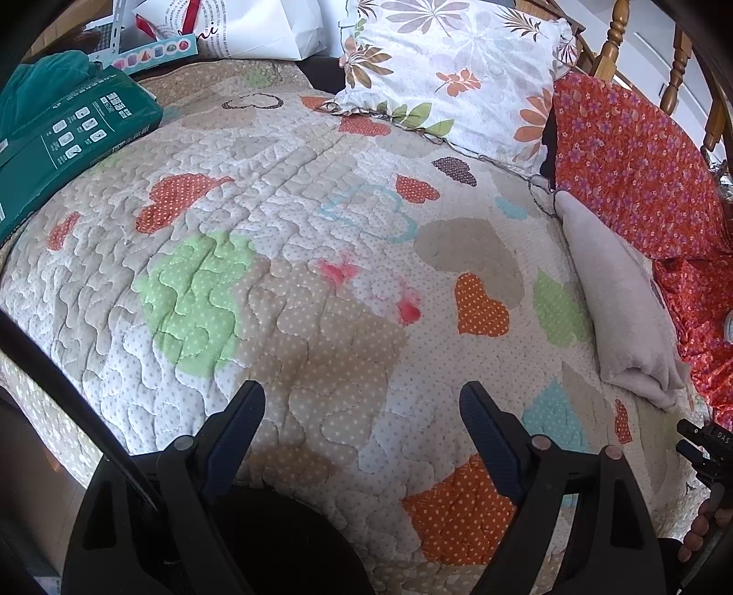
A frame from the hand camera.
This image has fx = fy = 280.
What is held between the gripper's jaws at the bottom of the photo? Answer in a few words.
Nothing, it is empty
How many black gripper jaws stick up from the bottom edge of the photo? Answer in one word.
Two
I'd like the distance from the camera to pixel (295, 169). Answer in millimeters. Reply in plain English.
260 millimeters or so.
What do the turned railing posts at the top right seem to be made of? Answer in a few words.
Wood
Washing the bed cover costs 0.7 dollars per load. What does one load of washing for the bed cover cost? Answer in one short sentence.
One load costs 0.7 dollars.
Estimate depth: the quilt at (283, 220). Answer in millimeters. Reply in plain English.
Depth: 205 millimeters.
